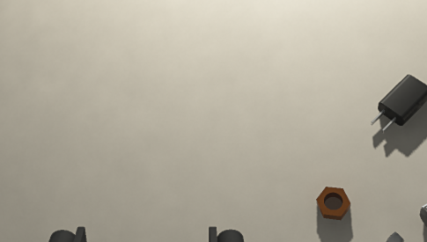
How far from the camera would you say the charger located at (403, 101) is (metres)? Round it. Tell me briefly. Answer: About 0.44 metres from the camera.
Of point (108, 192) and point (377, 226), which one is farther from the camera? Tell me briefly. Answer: It's point (108, 192).
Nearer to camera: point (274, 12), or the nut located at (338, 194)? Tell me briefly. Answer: the nut located at (338, 194)
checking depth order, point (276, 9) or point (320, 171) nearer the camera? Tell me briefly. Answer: Pretty sure it's point (320, 171).
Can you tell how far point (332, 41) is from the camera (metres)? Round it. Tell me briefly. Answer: 0.51 metres.
